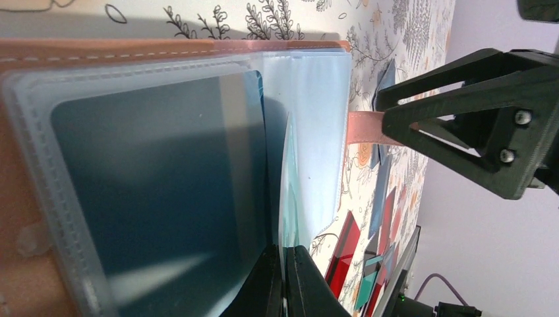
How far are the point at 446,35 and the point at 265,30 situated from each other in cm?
59.2

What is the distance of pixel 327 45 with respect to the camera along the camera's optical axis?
5.41 inches

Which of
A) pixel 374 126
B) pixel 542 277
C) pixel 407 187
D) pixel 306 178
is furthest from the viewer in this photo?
pixel 542 277

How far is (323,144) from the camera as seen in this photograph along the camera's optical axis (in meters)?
0.13

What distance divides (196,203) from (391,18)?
22.9cm

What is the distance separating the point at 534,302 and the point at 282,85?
89.9cm

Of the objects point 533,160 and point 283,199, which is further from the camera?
point 533,160

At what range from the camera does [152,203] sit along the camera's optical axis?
0.06 m

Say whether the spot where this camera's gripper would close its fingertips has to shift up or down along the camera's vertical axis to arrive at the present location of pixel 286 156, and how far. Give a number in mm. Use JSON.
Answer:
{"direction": "up", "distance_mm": 35}

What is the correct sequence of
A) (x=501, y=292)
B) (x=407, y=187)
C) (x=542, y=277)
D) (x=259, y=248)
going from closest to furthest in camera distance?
(x=259, y=248) → (x=407, y=187) → (x=542, y=277) → (x=501, y=292)

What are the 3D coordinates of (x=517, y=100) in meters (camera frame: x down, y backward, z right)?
(-0.027, -0.131, 0.109)

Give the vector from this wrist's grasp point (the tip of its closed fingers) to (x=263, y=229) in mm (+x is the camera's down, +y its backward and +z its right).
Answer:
(-9, -7, -8)

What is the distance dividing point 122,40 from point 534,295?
3.069 feet

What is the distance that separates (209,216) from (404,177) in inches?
15.56

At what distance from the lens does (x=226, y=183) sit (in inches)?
3.24

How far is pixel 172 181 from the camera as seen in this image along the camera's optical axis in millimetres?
66

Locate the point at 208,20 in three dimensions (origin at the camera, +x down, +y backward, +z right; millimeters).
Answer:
(-39, -81, -21)

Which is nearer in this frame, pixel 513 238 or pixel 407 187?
pixel 407 187

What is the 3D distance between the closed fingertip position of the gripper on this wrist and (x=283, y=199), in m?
0.02

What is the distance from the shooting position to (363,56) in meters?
0.19

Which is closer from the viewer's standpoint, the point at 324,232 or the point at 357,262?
the point at 324,232

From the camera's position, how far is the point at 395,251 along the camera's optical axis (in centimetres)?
47.9

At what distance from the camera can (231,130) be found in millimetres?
80

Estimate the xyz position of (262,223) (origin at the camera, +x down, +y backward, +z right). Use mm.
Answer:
(23, -101, -6)

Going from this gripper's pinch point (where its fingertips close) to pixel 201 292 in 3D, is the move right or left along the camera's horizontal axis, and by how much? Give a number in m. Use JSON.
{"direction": "left", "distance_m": 0.025}

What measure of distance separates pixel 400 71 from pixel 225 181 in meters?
0.27

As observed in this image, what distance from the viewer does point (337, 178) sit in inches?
6.01
